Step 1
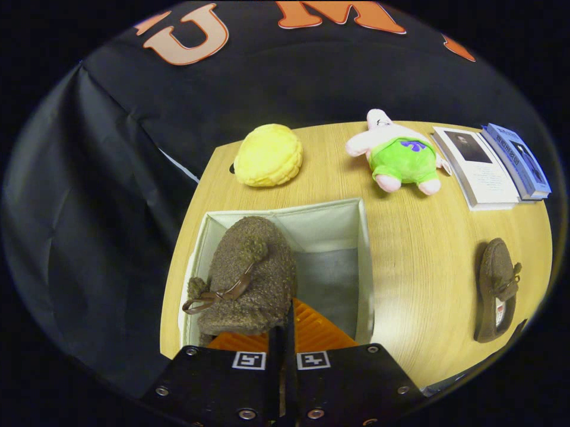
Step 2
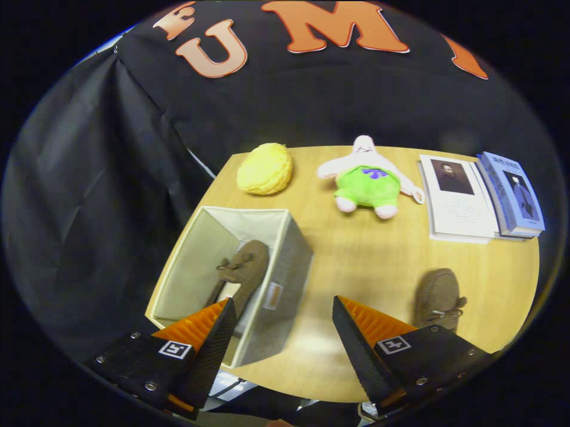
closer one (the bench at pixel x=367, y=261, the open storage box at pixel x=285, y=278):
open storage box
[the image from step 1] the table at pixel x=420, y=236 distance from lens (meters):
0.286
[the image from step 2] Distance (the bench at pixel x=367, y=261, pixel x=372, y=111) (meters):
0.513
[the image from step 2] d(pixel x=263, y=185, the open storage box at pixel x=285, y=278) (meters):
0.297
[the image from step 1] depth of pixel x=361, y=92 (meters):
0.437
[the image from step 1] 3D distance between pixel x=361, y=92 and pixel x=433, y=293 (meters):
0.603
